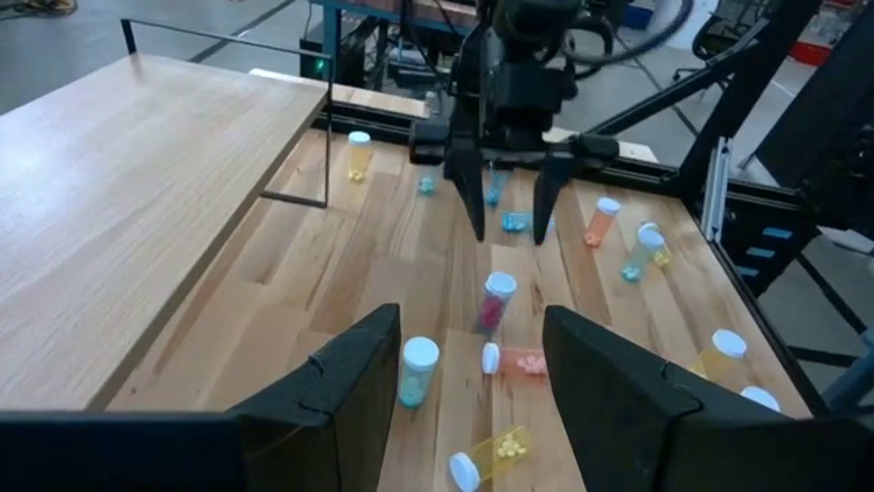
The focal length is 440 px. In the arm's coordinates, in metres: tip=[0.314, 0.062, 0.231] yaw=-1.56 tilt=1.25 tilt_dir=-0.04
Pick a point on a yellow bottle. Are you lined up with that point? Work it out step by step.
Yellow bottle: at (478, 465)
Where the gripper would land if lowered vertically: below the image
Gap right in the image ~ 0.057 m
Gap up in the image ~ 0.085 m
Image right, in the arm's axes = (cos(yaw), sin(yaw)) = (cos(-1.56), sin(-1.56)) = (0.011, -1.000)
Image up, in the arm's axes = (-sin(yaw), cos(yaw)) = (1.000, 0.011)
Move = gap right * image right + gap up * image up = 0.057 * (0.011, -1.000) + 0.085 * (1.000, 0.011) = (0.086, -0.056) m
New position = tip + move = (0.314, 0.062) + (0.086, -0.056) = (0.400, 0.006) m
Length of the move = sqrt(0.086**2 + (-0.056)**2) = 0.103 m
Lined up (within 0.02 m)? 0.103 >= 0.02, so no
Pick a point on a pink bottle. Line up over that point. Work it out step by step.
Pink bottle: at (505, 360)
Where the gripper would land if lowered vertically: below the image
Gap right in the image ~ 0.089 m
Gap up in the image ~ 0.184 m
Image right, in the arm's axes = (cos(yaw), sin(yaw)) = (cos(-1.56), sin(-1.56)) = (0.011, -1.000)
Image up, in the arm's axes = (-sin(yaw), cos(yaw)) = (1.000, 0.011)
Move = gap right * image right + gap up * image up = 0.089 * (0.011, -1.000) + 0.184 * (1.000, 0.011) = (0.185, -0.087) m
New position = tip + move = (0.314, 0.062) + (0.185, -0.087) = (0.499, -0.025) m
Length of the move = sqrt(0.185**2 + (-0.087)**2) = 0.204 m
Already lined up (within 0.02 m)? 0.204 >= 0.02, so no
